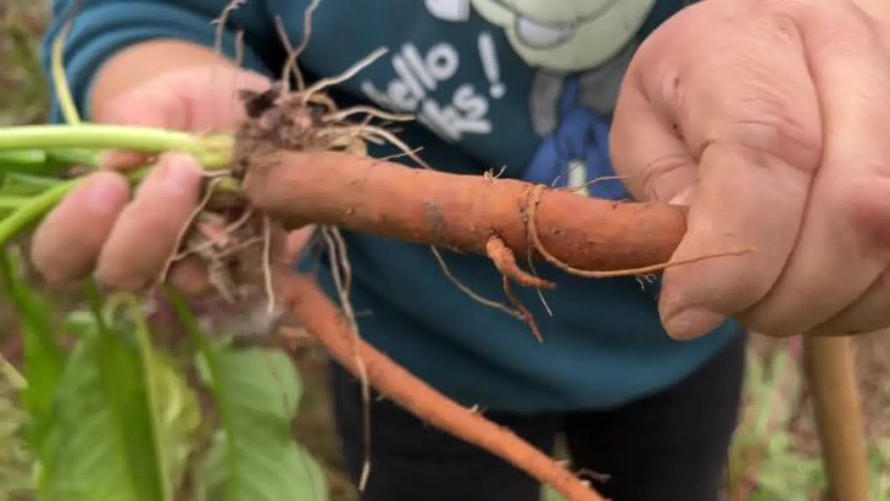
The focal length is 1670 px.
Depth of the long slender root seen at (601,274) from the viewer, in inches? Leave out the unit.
14.7
